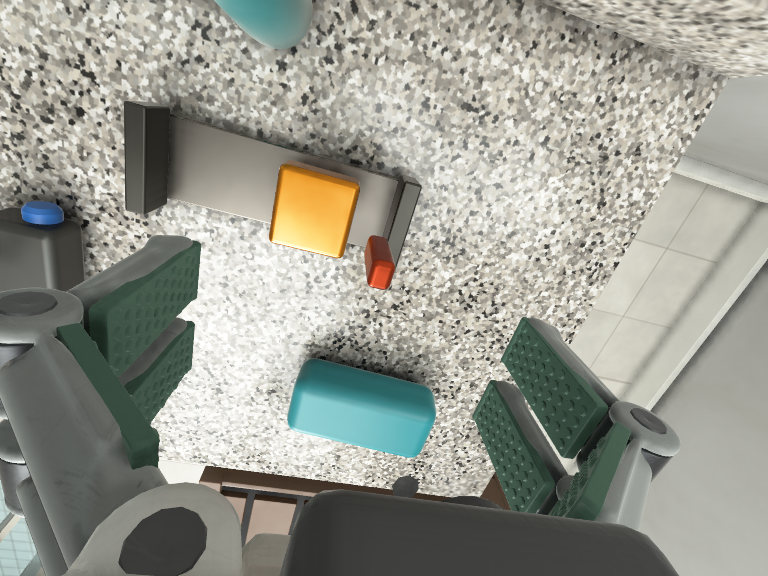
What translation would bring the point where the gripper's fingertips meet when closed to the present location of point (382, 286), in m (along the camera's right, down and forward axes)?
(0.009, -0.021, 0.072)

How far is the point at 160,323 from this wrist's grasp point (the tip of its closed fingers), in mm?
63

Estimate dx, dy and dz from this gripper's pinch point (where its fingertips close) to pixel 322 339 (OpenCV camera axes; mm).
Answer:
(-58, 38, 269)

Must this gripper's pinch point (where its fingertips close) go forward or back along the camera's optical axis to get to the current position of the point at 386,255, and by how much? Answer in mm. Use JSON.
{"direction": "forward", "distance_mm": 76}

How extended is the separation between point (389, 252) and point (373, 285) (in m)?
0.025

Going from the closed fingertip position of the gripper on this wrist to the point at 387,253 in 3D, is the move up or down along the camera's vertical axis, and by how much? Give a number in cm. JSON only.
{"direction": "up", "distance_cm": 4.0}

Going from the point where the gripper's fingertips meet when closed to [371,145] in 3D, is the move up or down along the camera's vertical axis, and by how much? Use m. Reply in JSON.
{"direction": "up", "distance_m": 0.145}

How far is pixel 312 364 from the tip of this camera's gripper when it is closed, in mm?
272

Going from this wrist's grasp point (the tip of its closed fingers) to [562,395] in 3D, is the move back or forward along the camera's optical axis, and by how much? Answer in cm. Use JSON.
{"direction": "back", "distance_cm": 2.8}

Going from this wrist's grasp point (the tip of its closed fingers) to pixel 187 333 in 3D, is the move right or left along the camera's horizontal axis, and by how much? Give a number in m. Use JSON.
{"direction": "left", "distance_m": 0.056}

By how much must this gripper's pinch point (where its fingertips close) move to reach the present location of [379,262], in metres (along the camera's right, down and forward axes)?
(0.008, -0.034, 0.066)

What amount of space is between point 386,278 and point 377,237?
4.4 centimetres

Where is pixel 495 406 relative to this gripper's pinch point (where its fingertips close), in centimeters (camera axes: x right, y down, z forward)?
(5.3, 2.5, 0.4)

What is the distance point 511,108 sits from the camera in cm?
31.3

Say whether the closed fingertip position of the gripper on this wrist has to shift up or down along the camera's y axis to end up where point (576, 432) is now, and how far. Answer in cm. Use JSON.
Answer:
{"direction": "down", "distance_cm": 1.9}

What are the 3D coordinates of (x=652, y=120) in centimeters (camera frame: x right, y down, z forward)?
(24.0, -15.0, 32.5)

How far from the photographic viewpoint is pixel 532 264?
14.94 inches

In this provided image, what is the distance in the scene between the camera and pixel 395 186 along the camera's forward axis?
324mm

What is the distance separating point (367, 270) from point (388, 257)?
15mm

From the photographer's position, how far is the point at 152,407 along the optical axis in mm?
107
